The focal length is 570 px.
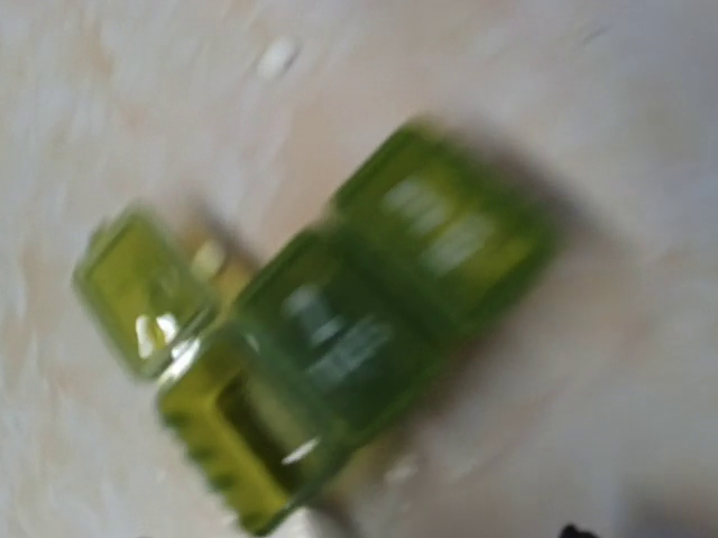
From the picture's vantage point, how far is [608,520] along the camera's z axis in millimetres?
107

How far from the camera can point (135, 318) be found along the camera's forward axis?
132 millimetres

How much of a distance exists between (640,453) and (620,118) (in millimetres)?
75

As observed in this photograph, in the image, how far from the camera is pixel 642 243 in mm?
117

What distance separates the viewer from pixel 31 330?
0.540 ft

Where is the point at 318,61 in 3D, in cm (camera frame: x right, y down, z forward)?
(-1.0, -5.8, 15.3)

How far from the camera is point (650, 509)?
0.343 feet

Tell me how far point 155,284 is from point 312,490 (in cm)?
6.0

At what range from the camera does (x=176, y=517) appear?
0.445 ft

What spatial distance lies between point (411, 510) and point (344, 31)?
0.125m

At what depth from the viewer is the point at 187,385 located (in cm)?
12.9

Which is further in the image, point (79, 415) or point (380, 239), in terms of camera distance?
point (79, 415)

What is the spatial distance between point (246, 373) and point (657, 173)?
10.5cm

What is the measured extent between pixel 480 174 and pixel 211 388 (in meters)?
0.078

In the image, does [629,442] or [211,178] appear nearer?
[629,442]

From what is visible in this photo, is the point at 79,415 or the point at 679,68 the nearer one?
the point at 679,68

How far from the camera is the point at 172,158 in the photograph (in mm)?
161

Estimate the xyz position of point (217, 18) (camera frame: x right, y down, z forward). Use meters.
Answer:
(-0.043, -0.079, 0.169)

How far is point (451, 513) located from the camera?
11.7 cm

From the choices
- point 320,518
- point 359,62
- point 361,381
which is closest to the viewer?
point 361,381

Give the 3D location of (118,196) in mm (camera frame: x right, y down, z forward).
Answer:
(-71, -22, 165)

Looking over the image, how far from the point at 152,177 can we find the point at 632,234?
0.130 metres

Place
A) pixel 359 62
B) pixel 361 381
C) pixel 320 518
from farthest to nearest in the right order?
pixel 359 62
pixel 320 518
pixel 361 381
